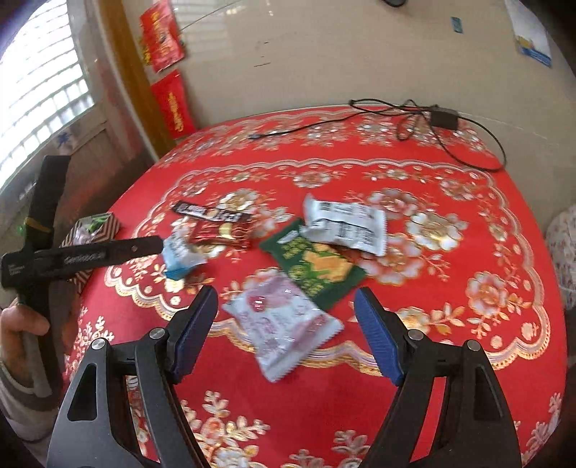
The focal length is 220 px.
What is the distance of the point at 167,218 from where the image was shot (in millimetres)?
317

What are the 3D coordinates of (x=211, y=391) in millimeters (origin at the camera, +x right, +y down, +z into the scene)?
(-58, 123, 137)

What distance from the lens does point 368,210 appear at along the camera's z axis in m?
0.21

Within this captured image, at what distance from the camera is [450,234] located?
17.9 centimetres

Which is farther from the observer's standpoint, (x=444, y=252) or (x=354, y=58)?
(x=354, y=58)

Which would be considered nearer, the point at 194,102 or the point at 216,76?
the point at 216,76

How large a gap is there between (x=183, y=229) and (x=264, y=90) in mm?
498

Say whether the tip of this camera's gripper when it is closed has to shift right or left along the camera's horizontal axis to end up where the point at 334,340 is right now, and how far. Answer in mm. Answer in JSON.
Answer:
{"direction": "right", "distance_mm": 36}

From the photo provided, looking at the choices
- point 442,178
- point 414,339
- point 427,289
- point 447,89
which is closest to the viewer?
point 414,339

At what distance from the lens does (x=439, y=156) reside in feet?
0.88

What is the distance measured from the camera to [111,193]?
0.59 metres

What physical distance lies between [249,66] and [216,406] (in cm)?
72.4

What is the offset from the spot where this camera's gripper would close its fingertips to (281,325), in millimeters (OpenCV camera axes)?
(-3, 27, 20)

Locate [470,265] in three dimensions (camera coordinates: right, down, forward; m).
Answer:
(0.172, 0.027, 0.150)

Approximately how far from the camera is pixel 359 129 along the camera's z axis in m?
0.38

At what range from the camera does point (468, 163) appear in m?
0.24

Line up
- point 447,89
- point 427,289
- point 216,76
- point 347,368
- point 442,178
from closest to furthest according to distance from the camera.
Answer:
1. point 347,368
2. point 427,289
3. point 442,178
4. point 447,89
5. point 216,76

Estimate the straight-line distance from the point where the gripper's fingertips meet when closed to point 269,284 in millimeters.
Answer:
42

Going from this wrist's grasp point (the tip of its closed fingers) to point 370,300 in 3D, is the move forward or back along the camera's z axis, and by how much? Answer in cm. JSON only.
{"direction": "back", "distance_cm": 3.3}

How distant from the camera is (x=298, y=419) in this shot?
0.11m

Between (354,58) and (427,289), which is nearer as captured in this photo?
(427,289)

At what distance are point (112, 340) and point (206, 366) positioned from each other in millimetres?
145

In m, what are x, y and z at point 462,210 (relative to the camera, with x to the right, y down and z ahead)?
(0.203, -0.029, 0.193)

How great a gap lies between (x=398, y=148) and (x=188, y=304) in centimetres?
36.6

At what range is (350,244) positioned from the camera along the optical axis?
0.19 metres

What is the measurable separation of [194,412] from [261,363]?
0.251 ft

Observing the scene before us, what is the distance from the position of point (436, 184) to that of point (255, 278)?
0.25m
